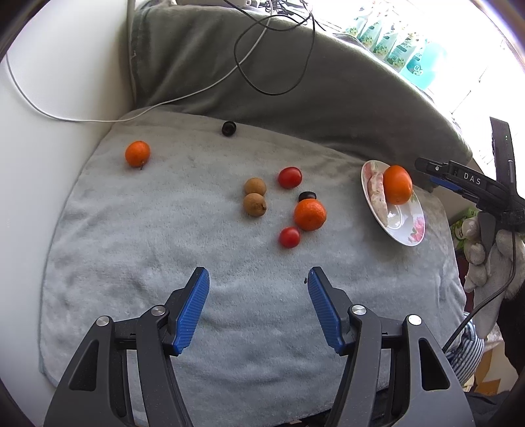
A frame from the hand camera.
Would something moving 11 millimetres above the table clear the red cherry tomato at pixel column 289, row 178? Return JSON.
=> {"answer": false}
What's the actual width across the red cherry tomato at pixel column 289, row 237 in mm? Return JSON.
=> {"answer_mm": 26}
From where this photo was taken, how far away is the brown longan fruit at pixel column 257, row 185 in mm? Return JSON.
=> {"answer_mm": 255}
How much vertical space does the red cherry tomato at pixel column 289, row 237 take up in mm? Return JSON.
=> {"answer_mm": 16}
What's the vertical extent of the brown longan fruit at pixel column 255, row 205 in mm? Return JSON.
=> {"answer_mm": 18}
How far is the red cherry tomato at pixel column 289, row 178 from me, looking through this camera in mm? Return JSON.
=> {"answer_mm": 271}
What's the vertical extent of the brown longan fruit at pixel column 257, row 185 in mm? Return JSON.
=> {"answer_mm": 16}
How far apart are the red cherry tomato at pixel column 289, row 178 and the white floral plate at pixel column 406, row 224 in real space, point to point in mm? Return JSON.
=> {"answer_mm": 258}
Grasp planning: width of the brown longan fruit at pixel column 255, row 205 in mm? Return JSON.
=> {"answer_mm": 28}
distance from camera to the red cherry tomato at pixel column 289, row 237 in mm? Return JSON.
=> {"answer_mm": 234}
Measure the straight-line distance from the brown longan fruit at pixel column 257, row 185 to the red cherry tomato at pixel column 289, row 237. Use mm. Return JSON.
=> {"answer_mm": 78}
